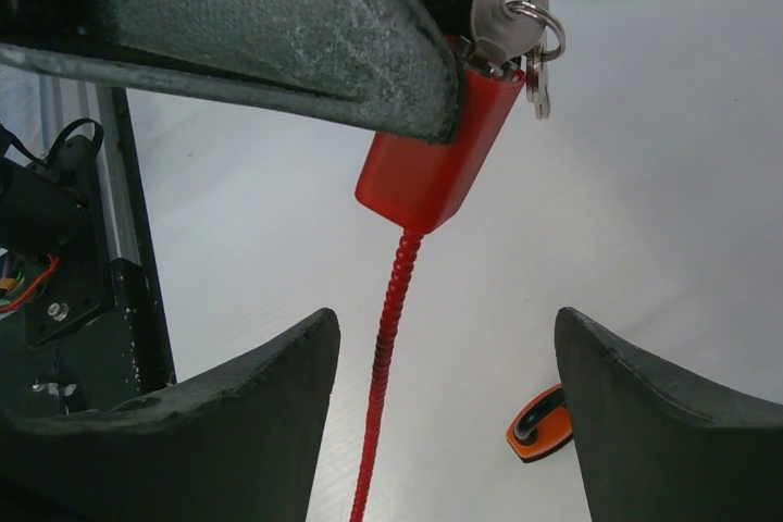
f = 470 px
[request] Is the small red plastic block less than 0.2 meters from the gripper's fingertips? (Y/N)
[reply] Y.
